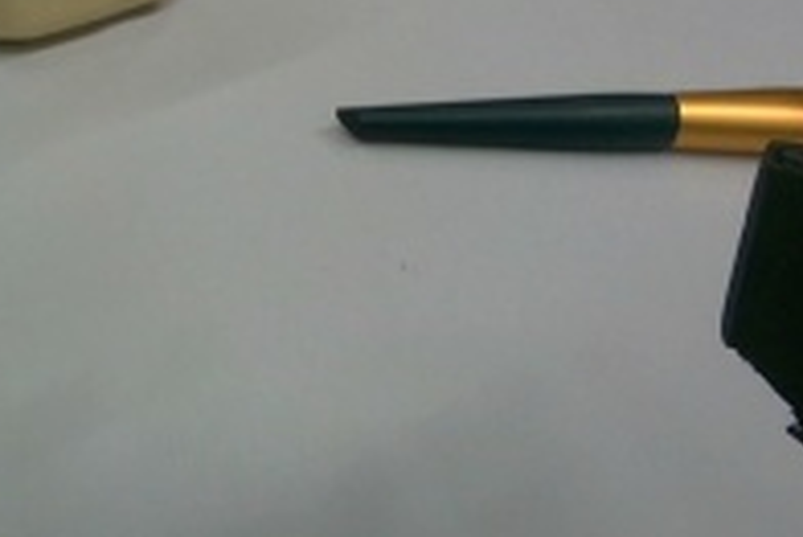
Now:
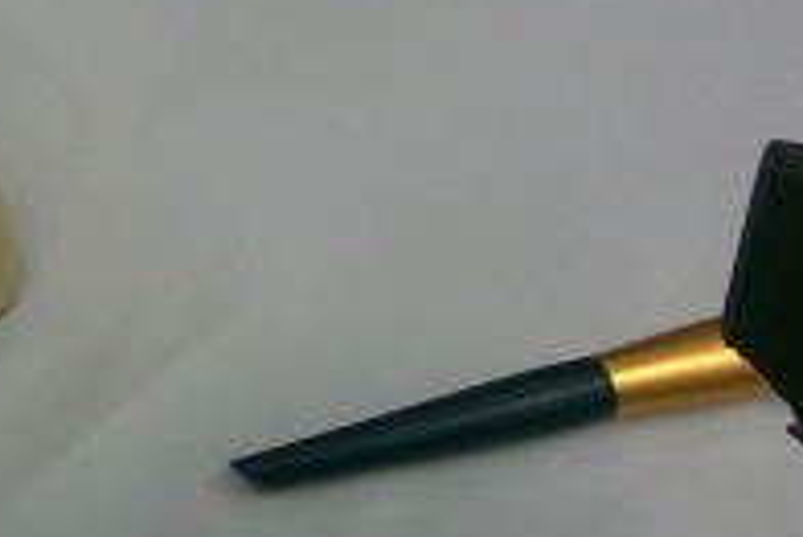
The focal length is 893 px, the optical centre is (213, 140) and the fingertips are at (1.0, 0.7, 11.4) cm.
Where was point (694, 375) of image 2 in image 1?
[754, 118]
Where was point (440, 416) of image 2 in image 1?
[521, 109]
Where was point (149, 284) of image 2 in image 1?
[287, 9]
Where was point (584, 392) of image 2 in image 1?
[653, 115]
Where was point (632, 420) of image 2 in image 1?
[690, 152]
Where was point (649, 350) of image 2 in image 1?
[716, 98]
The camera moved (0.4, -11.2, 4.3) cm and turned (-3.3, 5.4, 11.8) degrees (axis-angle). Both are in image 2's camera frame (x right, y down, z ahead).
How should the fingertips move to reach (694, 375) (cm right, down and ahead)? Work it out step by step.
Match in image 1: (754, 118)
Lens distortion: small
Without the rotation = (754, 118) rotated by (3.3, -5.4, -11.8) degrees = (628, -28)
Shift in y = -28 - 375 = -403 px
Pixels from centre = -28 - 140 = -168 px
Depth = (focal length * move down - pixels from centre * move ahead) / shift = (893 * (-11.2) - (-168) * 4.3) / (-403) = (-10001.6 - (-722.4)) / (-403) = -9279.2 / (-403) = 23.0 cm
Right of the camera = (x - centre x) * depth / focal length = (694 - 213) * 23.0 / 893 = 12.4 cm
Down from the camera = (y - centre y) * depth / focal length = (375 - 140) * 23.0 / 893 = 6.1 cm
Offset = (right, down, depth) - fingertips = (12.4, 6.1, 23.0) - (1.0, 0.7, 11.4) = (11.4, 5.4, 11.6) cm
Is that point where the fingertips would close? no
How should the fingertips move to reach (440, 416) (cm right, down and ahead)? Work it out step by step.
Match in image 1: (521, 109)
Lens distortion: small
Without the rotation = (521, 109) rotated by (3.3, -5.4, -11.8) degrees = (414, 7)
Shift in y = 7 - 416 = -409 px
Pixels from centre = 7 - 140 = -133 px
Depth = (focal length * move down - pixels from centre * move ahead) / shift = (893 * (-11.2) - (-133) * 4.3) / (-409) = (-10001.6 - (-571.9)) / (-409) = -9429.7 / (-409) = 23.1 cm
Right of the camera = (x - centre x) * depth / focal length = (440 - 213) * 23.1 / 893 = 5.9 cm
Down from the camera = (y - centre y) * depth / focal length = (416 - 140) * 23.1 / 893 = 7.1 cm
Offset = (right, down, depth) - fingertips = (5.9, 7.1, 23.1) - (1.0, 0.7, 11.4) = (4.9, 6.4, 11.7) cm
Is that point where the fingertips would close? no
